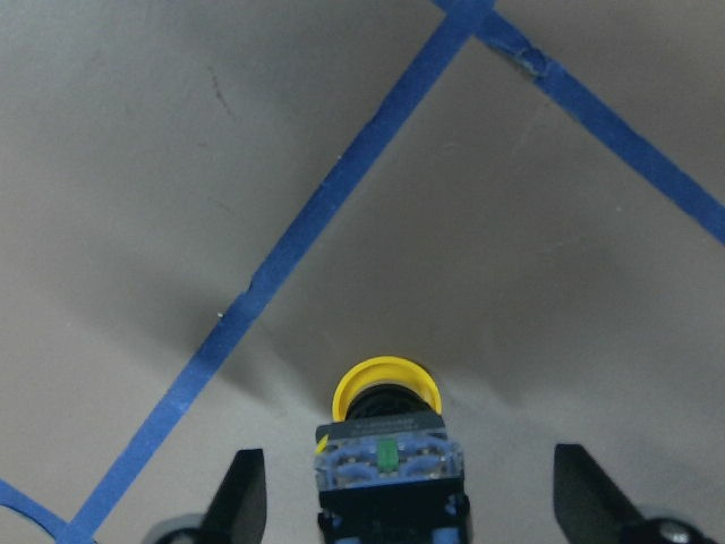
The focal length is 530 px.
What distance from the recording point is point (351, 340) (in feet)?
0.622

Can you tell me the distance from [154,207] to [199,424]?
8.1 centimetres

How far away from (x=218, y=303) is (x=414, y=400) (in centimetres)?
7.7

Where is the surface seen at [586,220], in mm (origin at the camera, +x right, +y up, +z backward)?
(77, 19, -182)

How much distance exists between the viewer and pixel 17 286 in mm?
187

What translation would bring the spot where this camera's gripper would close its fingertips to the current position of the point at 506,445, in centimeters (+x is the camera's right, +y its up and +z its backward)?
(4.0, -0.7, -3.6)

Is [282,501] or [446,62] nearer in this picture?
[446,62]

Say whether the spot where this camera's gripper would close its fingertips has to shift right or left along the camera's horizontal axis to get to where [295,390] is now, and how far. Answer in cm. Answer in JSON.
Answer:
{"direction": "left", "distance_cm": 3.8}

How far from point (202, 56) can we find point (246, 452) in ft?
0.416

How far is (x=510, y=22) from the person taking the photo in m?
0.172

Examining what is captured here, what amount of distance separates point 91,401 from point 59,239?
0.060 m

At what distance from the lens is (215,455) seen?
197 millimetres

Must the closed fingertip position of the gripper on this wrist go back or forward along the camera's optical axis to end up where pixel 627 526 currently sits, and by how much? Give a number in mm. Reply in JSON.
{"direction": "back", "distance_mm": 52}

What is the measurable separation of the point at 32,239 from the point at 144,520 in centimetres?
11.3

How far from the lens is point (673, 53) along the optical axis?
0.569 ft

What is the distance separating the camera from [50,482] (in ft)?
0.652

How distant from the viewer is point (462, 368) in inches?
7.53

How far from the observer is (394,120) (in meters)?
0.177

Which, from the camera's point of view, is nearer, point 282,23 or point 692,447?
point 282,23

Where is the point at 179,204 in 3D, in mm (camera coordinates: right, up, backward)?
(-64, 24, -182)

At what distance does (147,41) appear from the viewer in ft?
0.568

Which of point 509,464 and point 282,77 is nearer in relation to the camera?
point 282,77

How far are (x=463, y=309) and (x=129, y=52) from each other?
0.143 metres

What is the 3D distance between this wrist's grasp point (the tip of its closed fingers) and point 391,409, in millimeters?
16

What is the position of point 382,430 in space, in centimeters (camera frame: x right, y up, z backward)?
(0.5, -4.2, -14.2)
